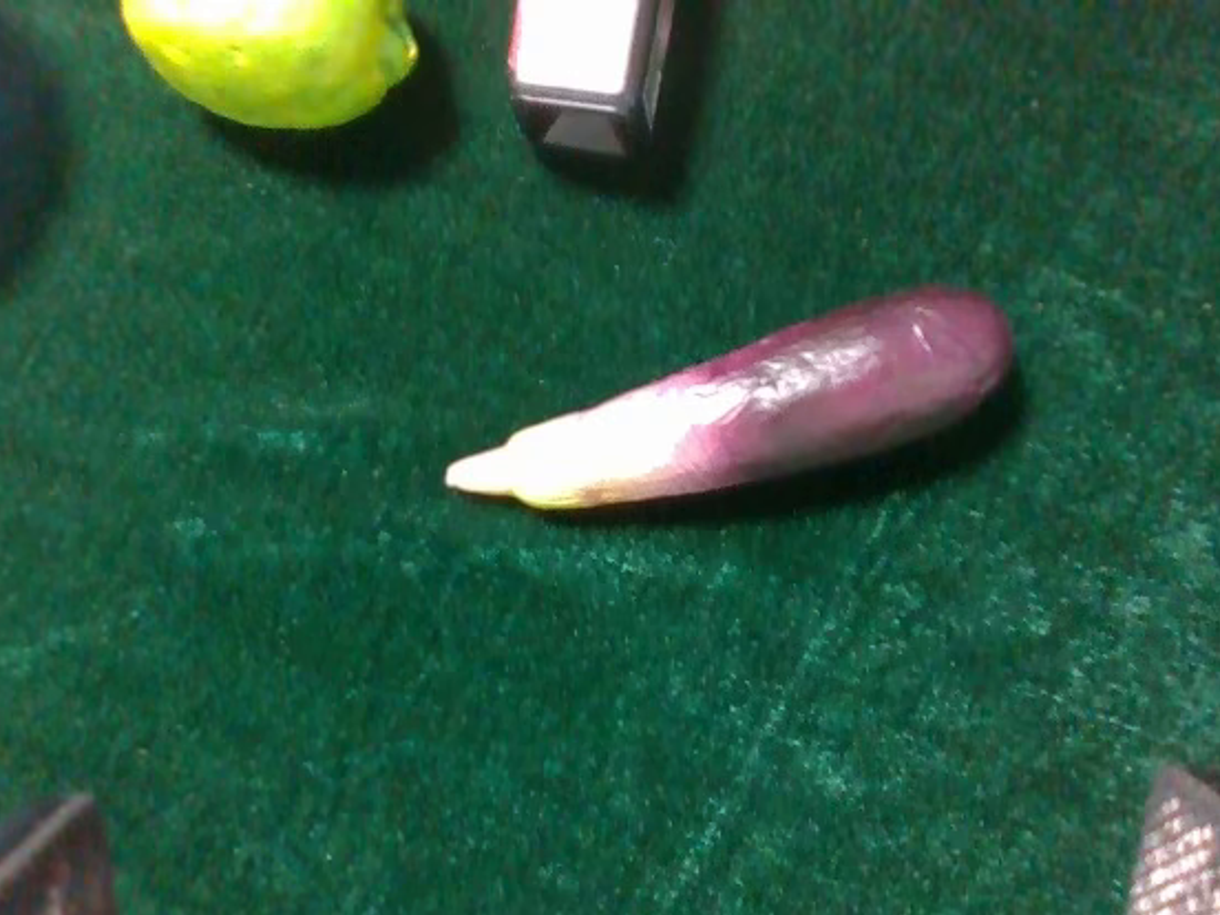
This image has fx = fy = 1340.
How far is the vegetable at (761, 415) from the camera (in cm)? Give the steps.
Actual size ≈ 15.3 cm
Opposite edges: (523, 501), (1007, 327)
Size in the image = √((1007 - 523)² + (501 - 327)²) = 514 px
Distance from the camera = focal length × actual size / size in the image = 1340 × 15.3 / 514 = 39.9 cm
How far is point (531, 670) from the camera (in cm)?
42.8
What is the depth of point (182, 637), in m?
0.431
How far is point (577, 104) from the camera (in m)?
0.403
